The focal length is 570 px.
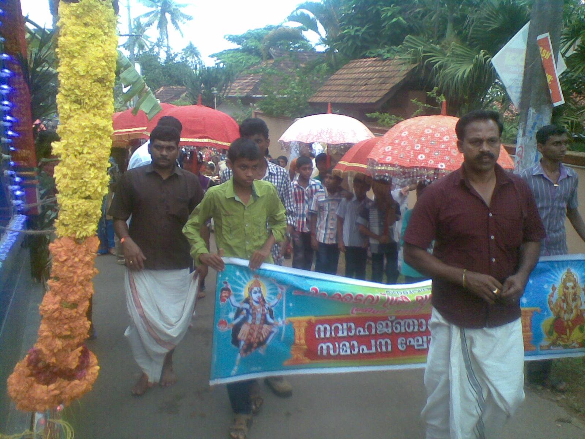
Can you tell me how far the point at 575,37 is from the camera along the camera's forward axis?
7562 millimetres

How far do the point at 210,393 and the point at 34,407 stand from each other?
1.66 meters

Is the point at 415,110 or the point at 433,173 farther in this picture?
the point at 415,110

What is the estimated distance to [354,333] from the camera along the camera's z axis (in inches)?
155

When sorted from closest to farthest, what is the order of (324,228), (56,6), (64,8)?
(64,8)
(56,6)
(324,228)

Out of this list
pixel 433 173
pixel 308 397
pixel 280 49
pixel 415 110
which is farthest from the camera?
pixel 280 49

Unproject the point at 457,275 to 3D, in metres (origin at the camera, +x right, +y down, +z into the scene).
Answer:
(0.77, 0.26, 2.67)

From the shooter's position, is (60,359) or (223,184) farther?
(223,184)

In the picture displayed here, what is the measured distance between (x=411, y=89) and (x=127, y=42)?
632 inches

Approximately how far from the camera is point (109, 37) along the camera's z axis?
2.93 m

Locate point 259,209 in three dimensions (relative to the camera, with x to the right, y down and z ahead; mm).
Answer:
(-225, -71, 3900)

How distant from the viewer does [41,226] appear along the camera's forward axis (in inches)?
224

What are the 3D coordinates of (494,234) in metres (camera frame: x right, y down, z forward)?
(0.96, 0.07, 2.73)

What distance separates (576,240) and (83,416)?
5745 millimetres

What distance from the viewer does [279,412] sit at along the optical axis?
4039mm

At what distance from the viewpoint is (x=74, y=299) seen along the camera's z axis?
287 centimetres

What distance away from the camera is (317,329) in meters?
3.88

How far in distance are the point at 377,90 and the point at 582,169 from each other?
24.4 ft

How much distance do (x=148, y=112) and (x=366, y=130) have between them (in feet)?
15.7

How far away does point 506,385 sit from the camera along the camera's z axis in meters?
2.78

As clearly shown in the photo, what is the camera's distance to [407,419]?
13.1 feet

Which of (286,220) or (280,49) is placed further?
(280,49)

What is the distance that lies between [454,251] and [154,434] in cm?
228
